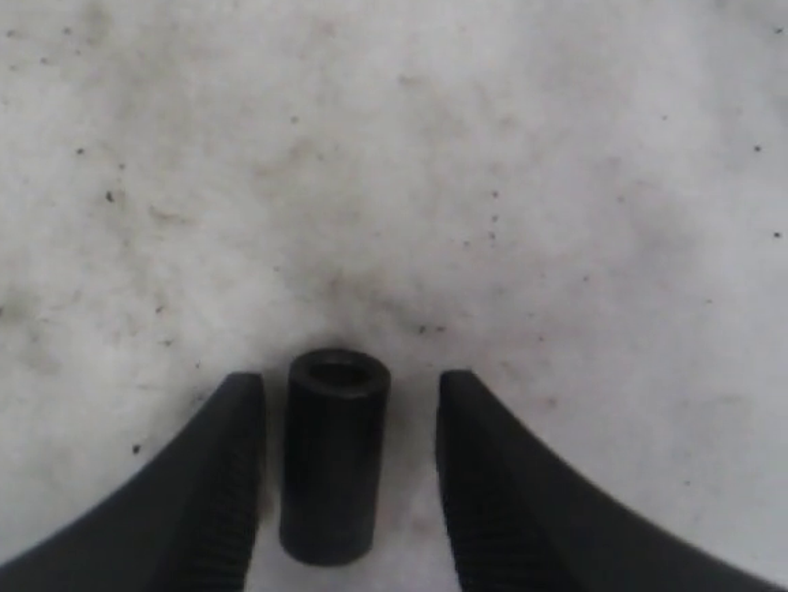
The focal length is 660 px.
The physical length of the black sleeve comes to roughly 38 mm.
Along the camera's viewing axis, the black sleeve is 114 mm out.
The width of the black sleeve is 17 mm.
